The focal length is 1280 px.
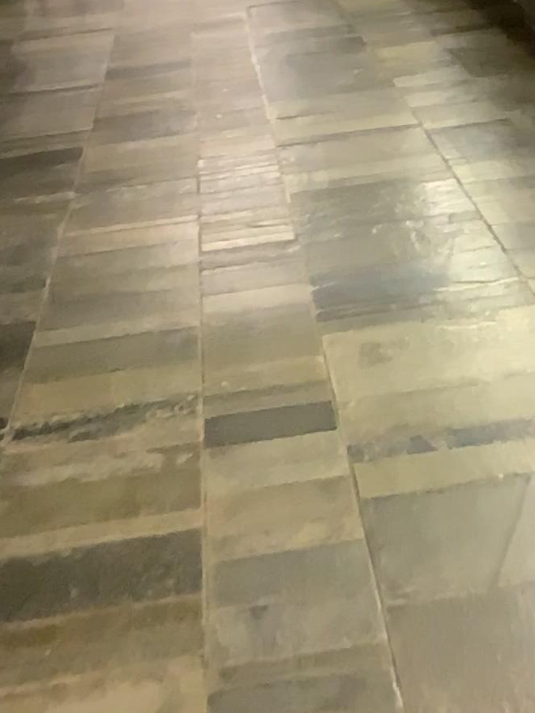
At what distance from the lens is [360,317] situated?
3.34 metres

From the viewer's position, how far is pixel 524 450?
8.68ft

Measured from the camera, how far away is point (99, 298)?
145 inches

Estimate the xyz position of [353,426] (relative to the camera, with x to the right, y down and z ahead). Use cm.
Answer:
(19, 15, 283)

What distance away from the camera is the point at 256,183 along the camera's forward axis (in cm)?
445

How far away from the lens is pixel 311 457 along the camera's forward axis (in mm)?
2731

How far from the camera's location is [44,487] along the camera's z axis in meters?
2.76

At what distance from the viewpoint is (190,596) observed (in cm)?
234

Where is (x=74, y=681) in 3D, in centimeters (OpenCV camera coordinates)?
(-32, 53, 217)

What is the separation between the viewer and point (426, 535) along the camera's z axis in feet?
7.93

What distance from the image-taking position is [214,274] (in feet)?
12.3
